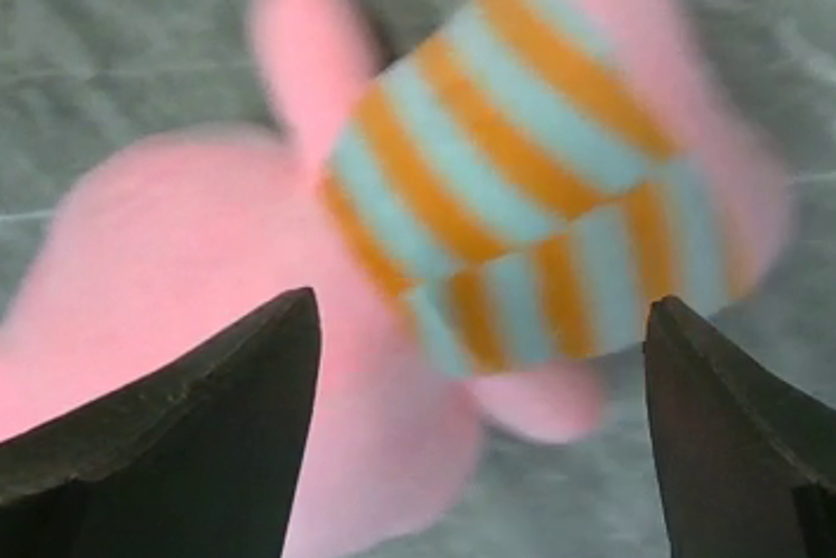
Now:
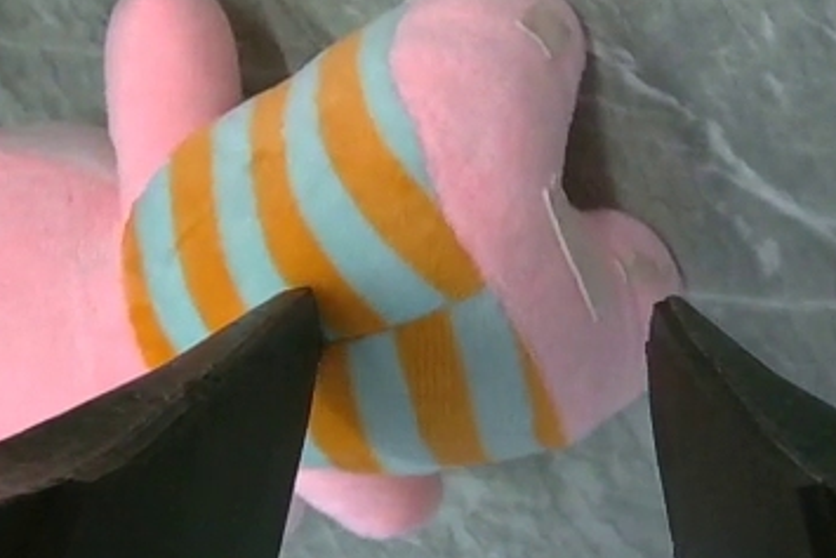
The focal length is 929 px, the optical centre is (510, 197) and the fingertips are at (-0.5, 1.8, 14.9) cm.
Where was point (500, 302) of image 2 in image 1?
[696, 162]
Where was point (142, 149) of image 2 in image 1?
[319, 114]
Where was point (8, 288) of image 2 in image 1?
[231, 255]
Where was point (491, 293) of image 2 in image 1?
[688, 155]
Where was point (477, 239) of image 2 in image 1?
[670, 112]
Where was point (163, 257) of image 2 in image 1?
[375, 195]
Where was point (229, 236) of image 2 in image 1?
[439, 159]
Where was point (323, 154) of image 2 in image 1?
[520, 68]
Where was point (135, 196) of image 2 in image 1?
[325, 154]
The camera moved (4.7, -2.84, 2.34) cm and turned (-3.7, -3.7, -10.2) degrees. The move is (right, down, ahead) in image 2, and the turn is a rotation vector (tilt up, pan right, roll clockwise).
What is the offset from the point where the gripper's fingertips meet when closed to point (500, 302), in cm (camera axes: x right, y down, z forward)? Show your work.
In image 1: (696, 162)
Lens distortion: small
With the camera's turn undone = (696, 162) rotated by (3.7, 3.7, 10.2) degrees = (768, 141)
Disparity in x = 768 − 500 = 268 px
Pixels from centre = 768 − 510 = 258 px
Depth = (focal length × move right − pixels from centre × move ahead) / disparity = (929 × 4.7 − 258 × 2.34) / 268 = (4366.3 − 603.72) / 268 = 3762.58 / 268 = 14.0 cm
Right of the camera = (x − centre x) × depth / focal length = (500 − 510) × 14.0 / 929 = -0.2 cm
Down from the camera = (y − centre y) × depth / focal length = (302 − 197) × 14.0 / 929 = 1.6 cm
From the fingertips = (right, down, depth) − fingertips = (-0.2, 1.6, 14.0) − (-0.5, 1.8, 14.9) = (0.3, -0.2, -0.9) cm
Would the fingertips close on that exact spot? yes
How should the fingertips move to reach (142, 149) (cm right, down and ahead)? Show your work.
In image 1: (319, 114)
Lens distortion: small
With the camera's turn undone = (319, 114) rotated by (3.7, 3.7, 10.2) degrees = (402, 27)
Disparity in x = 402 − 142 = 260 px
Pixels from centre = 402 − 510 = -108 px
Depth = (focal length × move right − pixels from centre × move ahead) / disparity = (929 × 4.7 − (-108) × 2.34) / 260 = (4366.3 − (-252.72)) / 260 = 4619.02 / 260 = 17.8 cm
Right of the camera = (x − centre x) × depth / focal length = (142 − 510) × 17.8 / 929 = -7.1 cm
Down from the camera = (y − centre y) × depth / focal length = (149 − 197) × 17.8 / 929 = -0.9 cm
From the fingertips = (right, down, depth) − fingertips = (-7.1, -0.9, 17.8) − (-0.5, 1.8, 14.9) = (-6.6, -2.7, 2.9) cm
Would the fingertips close on that exact spot? no
